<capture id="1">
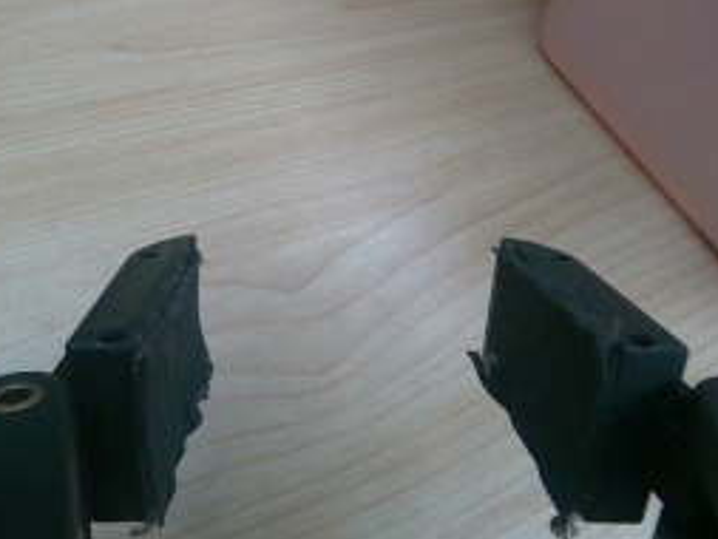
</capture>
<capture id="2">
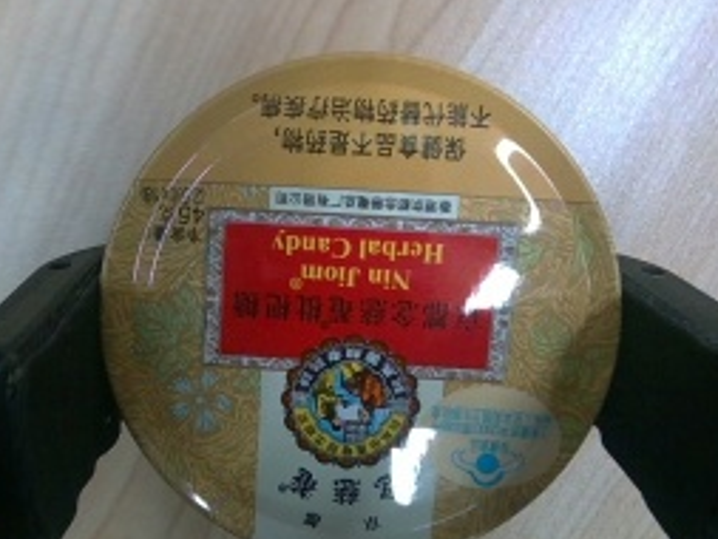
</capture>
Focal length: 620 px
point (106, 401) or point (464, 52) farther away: point (464, 52)
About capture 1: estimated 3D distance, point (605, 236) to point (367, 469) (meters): 0.111
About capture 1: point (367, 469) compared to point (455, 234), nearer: point (367, 469)
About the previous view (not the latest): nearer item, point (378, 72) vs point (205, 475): point (205, 475)
